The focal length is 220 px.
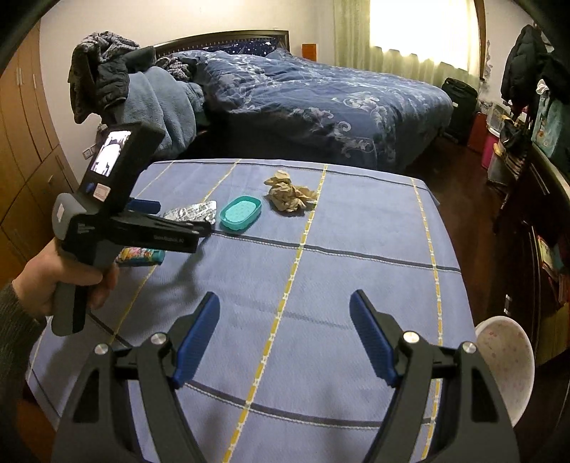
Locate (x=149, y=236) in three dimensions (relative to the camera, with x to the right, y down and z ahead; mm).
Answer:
(-109, 0, 149)

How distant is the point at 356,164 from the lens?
0.441 metres

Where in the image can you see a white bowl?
(507, 360)

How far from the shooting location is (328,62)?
244.9cm

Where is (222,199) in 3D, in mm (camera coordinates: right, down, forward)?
(-90, -52, 299)

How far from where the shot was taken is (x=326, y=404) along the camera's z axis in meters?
0.128

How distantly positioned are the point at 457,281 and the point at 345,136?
0.366 meters

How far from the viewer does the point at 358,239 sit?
0.239 m

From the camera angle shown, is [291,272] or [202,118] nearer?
[291,272]

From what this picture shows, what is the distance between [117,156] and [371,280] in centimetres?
25.2

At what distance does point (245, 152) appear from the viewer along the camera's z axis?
687mm

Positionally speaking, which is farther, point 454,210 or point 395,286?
point 454,210

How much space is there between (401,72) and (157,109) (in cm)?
292.6

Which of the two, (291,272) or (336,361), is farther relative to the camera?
(291,272)

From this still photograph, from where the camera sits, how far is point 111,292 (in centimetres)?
19.5

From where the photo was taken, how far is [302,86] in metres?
0.594

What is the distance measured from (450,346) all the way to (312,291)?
151 mm

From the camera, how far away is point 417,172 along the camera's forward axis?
50.58 inches
